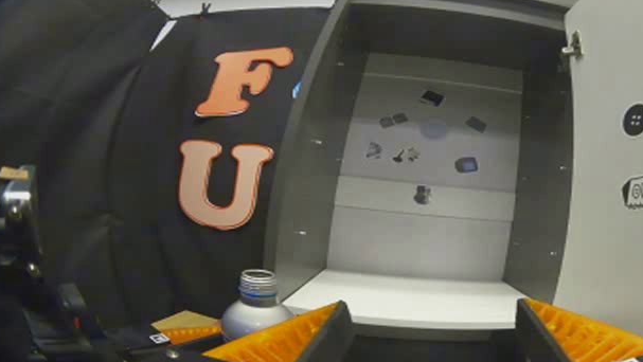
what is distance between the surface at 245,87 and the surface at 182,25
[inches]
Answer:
22
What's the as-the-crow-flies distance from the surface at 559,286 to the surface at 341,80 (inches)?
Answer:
20
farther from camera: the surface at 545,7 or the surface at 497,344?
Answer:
surface at 497,344
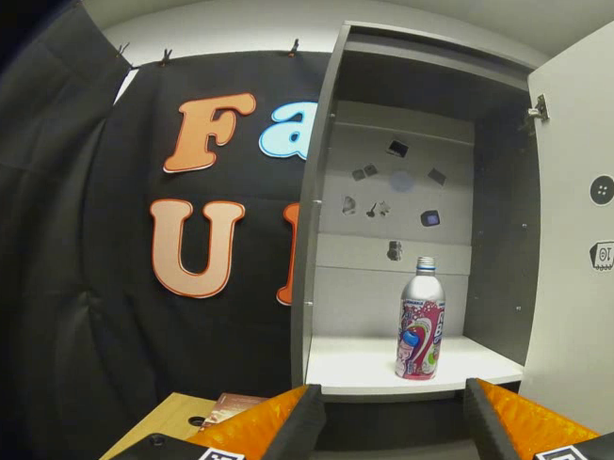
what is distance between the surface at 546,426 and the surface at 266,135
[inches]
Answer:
37
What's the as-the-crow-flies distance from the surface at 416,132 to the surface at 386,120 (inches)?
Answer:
3
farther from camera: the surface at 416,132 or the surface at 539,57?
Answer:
surface at 539,57
